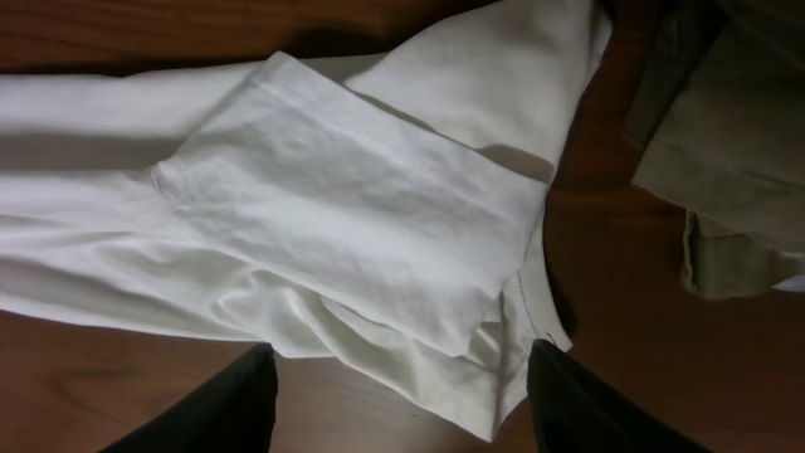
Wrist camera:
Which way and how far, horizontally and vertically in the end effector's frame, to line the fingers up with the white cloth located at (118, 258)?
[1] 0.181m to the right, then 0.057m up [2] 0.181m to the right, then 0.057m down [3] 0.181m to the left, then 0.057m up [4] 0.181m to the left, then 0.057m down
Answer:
4
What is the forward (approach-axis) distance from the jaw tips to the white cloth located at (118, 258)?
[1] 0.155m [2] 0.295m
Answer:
1
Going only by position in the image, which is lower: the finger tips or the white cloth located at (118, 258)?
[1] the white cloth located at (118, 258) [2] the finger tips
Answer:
2
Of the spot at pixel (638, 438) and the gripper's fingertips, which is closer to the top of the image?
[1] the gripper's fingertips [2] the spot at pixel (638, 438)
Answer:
1
